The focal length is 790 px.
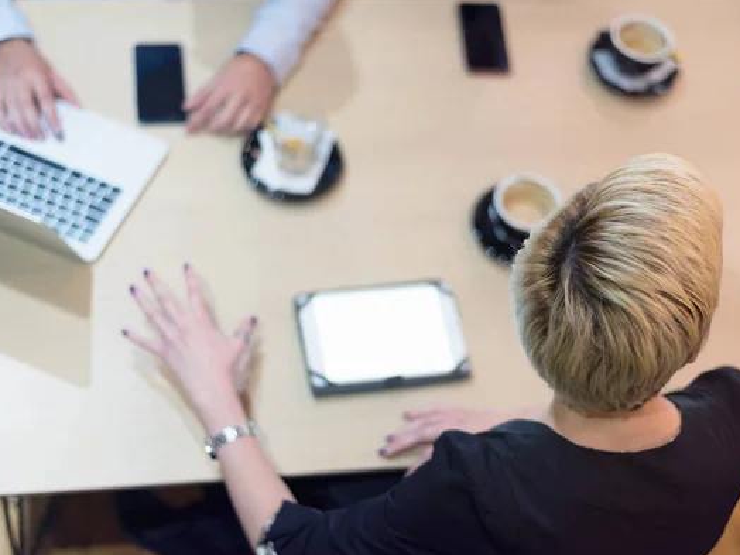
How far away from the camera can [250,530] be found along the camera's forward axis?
88 cm

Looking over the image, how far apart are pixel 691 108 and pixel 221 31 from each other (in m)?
0.71

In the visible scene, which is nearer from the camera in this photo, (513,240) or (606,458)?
(606,458)

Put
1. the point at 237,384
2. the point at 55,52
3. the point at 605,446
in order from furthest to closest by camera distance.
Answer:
the point at 55,52 → the point at 237,384 → the point at 605,446

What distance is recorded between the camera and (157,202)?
1012 millimetres

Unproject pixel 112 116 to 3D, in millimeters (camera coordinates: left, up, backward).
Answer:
(341, 213, -1056)

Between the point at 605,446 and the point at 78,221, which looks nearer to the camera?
the point at 605,446

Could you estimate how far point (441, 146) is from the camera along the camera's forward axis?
1.10 m

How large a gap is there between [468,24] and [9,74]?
0.65m

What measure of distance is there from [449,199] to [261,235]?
256 mm

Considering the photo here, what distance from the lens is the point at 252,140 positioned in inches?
41.8

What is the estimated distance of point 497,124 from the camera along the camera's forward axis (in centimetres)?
113

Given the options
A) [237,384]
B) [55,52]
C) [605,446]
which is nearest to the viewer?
[605,446]

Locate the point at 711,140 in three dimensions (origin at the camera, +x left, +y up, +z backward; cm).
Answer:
(-50, 20, -115)

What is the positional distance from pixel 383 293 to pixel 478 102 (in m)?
0.35

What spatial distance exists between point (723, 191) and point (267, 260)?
651mm

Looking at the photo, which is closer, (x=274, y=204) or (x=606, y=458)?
(x=606, y=458)

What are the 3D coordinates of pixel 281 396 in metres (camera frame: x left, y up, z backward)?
(0.10, -0.14, -0.93)

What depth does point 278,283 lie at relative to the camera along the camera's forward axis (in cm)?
98

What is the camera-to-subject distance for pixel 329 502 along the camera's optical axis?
1029mm

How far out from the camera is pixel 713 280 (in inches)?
25.8

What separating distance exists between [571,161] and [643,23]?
254mm

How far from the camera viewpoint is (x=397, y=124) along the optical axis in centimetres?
111
